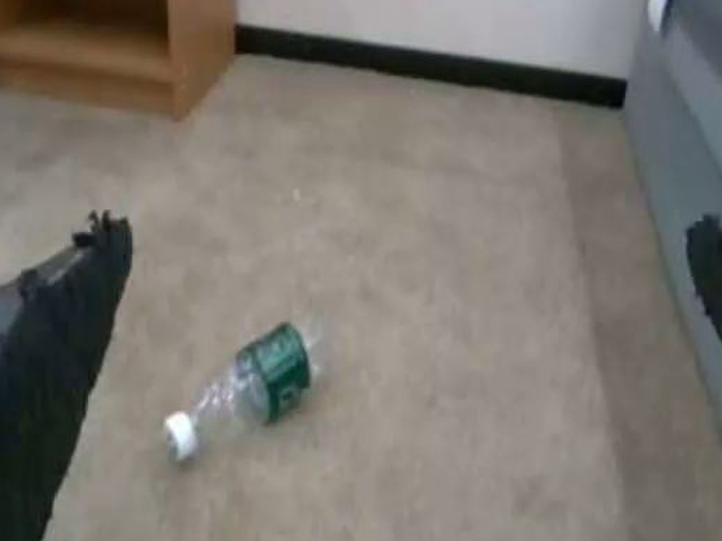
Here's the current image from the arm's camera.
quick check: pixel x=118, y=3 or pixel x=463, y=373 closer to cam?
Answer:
pixel x=463, y=373
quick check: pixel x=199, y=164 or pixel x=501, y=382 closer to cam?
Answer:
pixel x=501, y=382
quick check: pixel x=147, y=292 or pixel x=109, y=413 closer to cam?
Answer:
pixel x=109, y=413
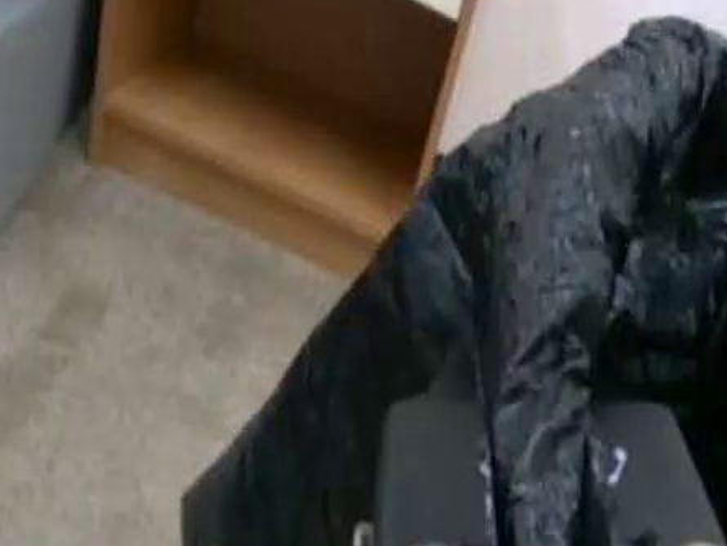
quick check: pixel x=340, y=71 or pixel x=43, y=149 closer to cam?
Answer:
pixel x=43, y=149
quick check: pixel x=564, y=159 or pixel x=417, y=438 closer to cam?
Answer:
pixel x=417, y=438
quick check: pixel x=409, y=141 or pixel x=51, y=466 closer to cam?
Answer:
pixel x=51, y=466
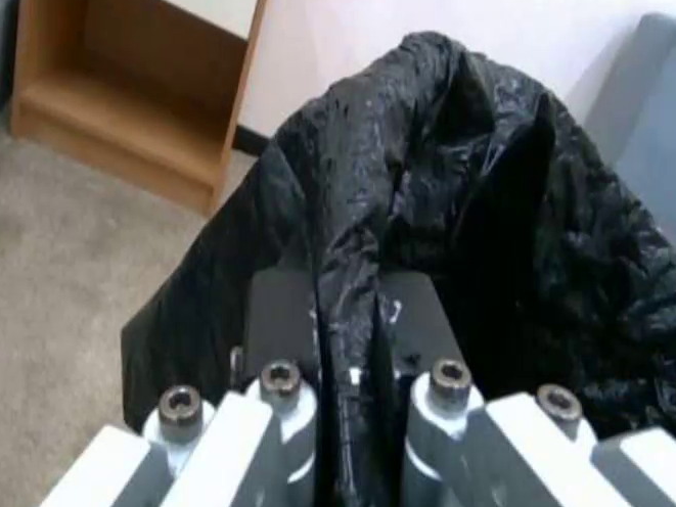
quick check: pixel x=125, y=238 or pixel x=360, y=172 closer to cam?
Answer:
pixel x=360, y=172
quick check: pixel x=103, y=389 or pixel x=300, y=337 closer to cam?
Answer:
pixel x=300, y=337
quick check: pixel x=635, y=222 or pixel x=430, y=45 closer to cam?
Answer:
pixel x=430, y=45
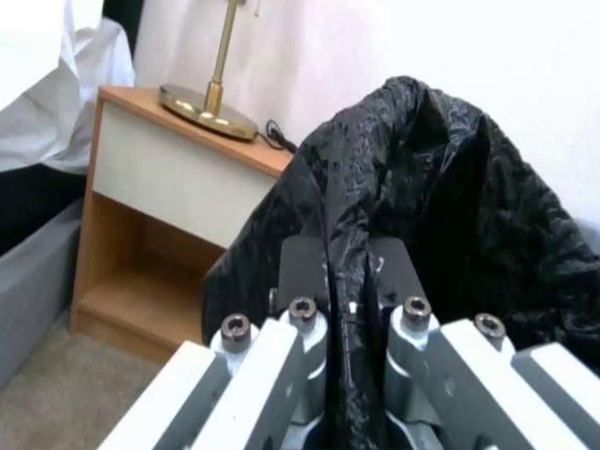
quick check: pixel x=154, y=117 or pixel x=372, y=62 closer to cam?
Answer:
pixel x=154, y=117
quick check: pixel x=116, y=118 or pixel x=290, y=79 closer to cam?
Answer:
pixel x=116, y=118
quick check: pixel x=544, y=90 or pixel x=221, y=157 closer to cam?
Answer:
pixel x=221, y=157
